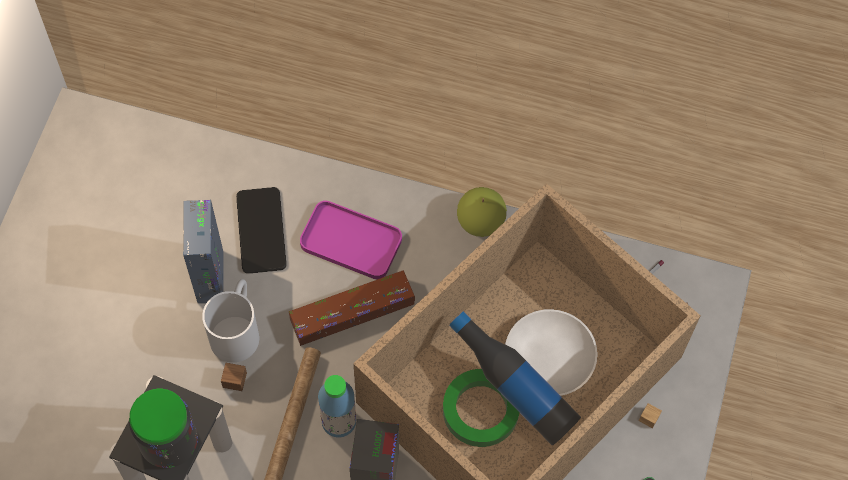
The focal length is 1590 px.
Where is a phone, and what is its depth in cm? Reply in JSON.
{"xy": [261, 230], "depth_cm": 249.6}
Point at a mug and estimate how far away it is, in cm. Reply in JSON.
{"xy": [231, 324], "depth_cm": 243.4}
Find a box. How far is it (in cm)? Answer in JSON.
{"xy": [202, 249], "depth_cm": 229.0}
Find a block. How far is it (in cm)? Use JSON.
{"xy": [650, 415], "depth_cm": 236.2}
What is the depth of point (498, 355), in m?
2.315
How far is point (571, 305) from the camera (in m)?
2.456
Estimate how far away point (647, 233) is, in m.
3.321
